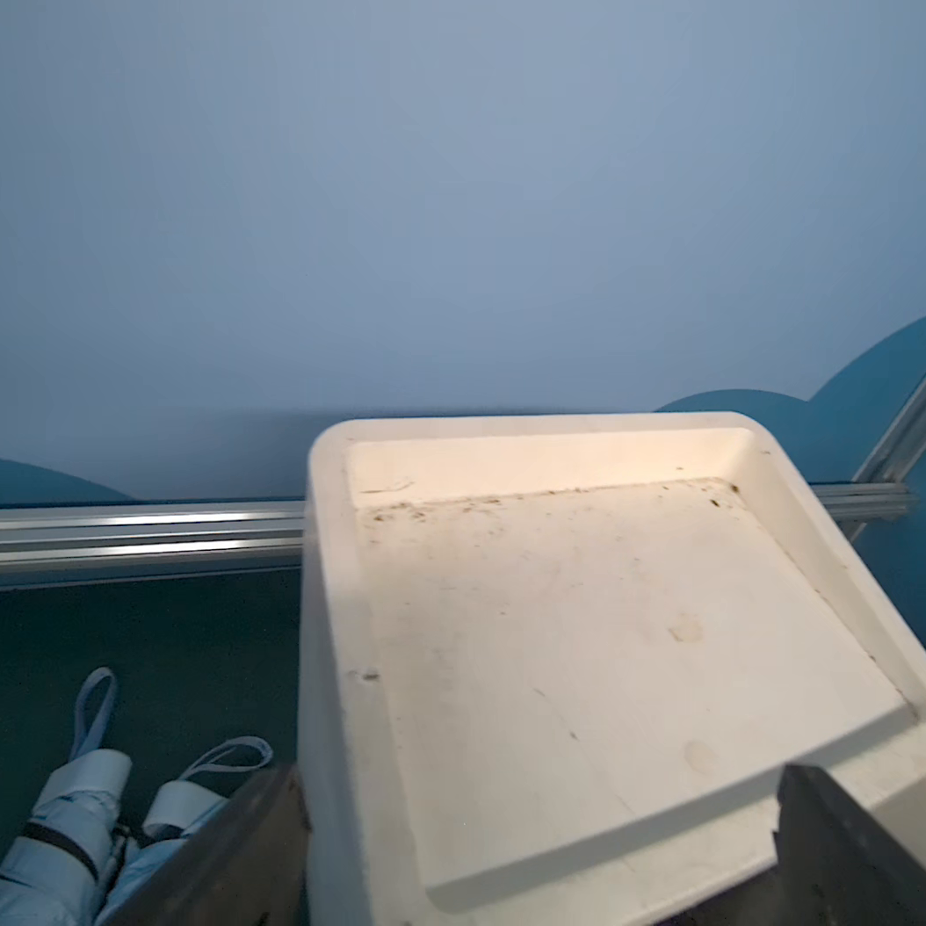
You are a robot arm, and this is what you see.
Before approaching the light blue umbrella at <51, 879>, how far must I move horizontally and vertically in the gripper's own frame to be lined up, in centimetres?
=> 24.7 cm left / 22.8 cm down
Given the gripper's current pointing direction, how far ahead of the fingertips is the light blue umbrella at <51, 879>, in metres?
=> 0.110 m
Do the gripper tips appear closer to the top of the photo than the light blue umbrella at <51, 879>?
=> yes
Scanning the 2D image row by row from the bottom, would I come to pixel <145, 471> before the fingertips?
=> no
